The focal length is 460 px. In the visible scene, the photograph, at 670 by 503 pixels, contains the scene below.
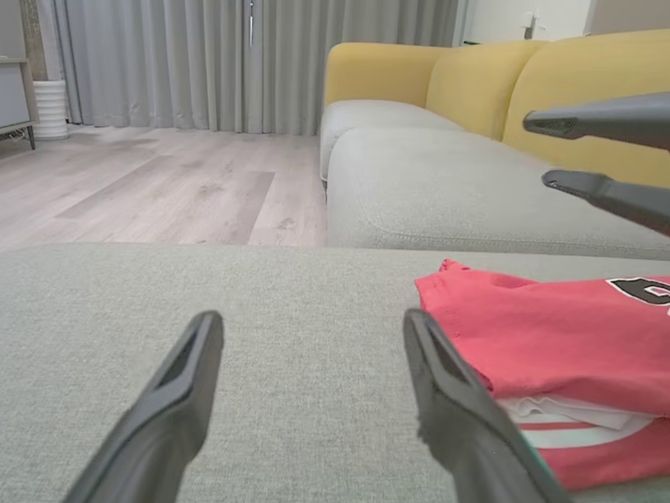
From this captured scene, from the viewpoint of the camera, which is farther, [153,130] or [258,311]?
[153,130]

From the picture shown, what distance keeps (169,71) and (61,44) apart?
831mm

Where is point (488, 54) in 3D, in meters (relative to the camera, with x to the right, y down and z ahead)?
(0.615, -0.791, 1.920)

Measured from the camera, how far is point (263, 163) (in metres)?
2.612

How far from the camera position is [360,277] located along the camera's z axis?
410 mm

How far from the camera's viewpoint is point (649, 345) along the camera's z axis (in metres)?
0.266

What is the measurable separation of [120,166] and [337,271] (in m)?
2.292

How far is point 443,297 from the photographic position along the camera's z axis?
314 mm

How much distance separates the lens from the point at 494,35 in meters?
2.634

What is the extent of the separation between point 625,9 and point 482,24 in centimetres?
140.9

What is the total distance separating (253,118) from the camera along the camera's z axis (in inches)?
143.45

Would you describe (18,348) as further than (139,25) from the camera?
No

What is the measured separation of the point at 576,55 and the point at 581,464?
1.352m

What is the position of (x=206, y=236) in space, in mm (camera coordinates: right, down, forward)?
(-432, -52, 1515)

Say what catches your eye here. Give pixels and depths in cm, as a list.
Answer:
- garment (590, 343): 27.2 cm

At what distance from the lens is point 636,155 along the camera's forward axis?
95.2cm

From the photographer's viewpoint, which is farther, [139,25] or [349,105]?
[139,25]

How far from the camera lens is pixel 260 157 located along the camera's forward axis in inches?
108.41
